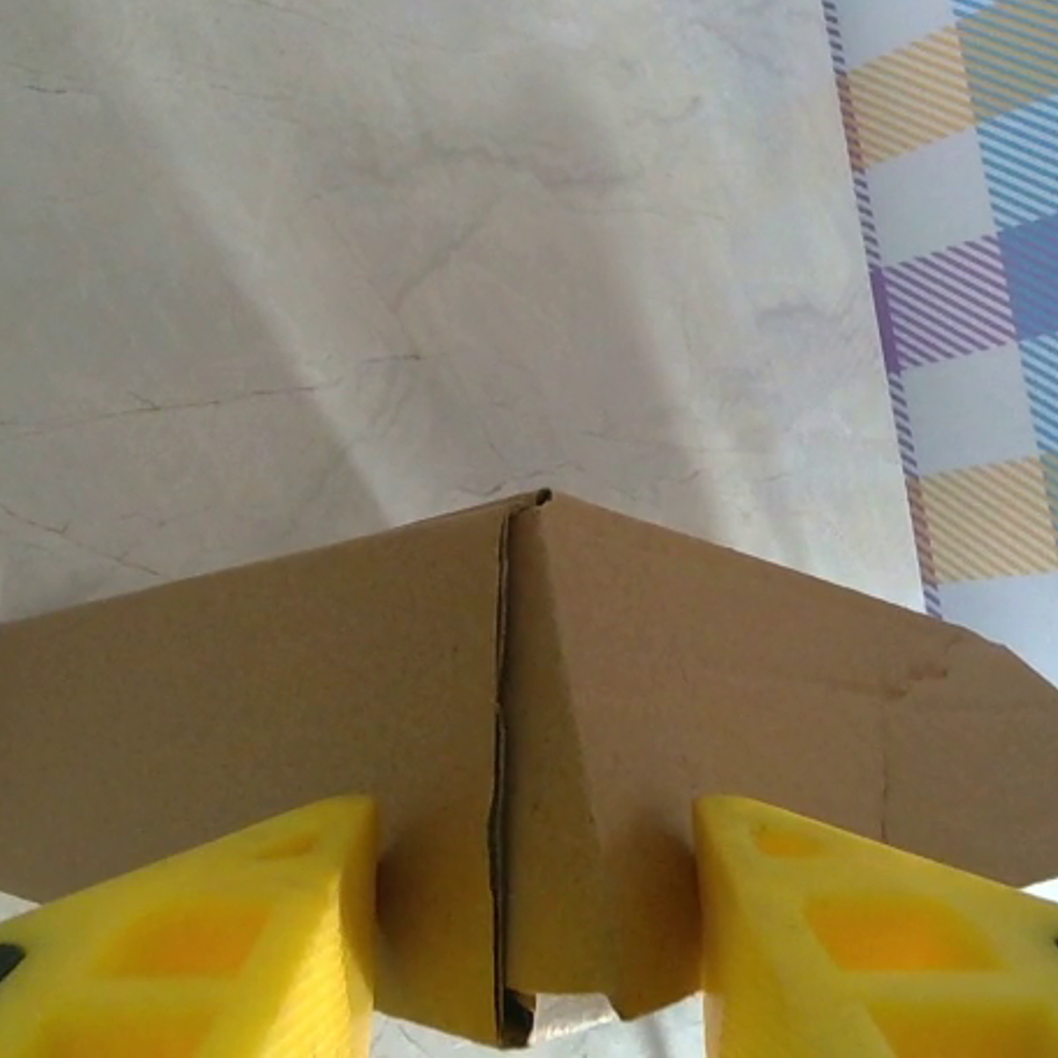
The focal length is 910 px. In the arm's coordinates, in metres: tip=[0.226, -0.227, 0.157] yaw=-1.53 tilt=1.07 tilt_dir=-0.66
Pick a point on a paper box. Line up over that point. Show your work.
Paper box: at (209, 711)
Where the gripper would land: (530, 848)
Error right in the image ≈ -0.006 m
Error up in the image ≈ 0.015 m
Image right, in the arm's axes = (cos(yaw), sin(yaw)) = (cos(-1.53), sin(-1.53)) = (0.041, -0.999)
Image up, in the arm's axes = (-sin(yaw), cos(yaw)) = (0.999, 0.041)
Move = error right · image right + error up · image up = -0.006 · (0.041, -0.999) + 0.015 · (0.999, 0.041) = (0.015, 0.007) m
Target = tip + move = (0.226, -0.227) + (0.015, 0.007) = (0.241, -0.220) m
Length of the move = √(0.015² + 0.007²) = 0.017 m
Lined up to begin with (within 0.02 m)? 0.017 < 0.02, so yes
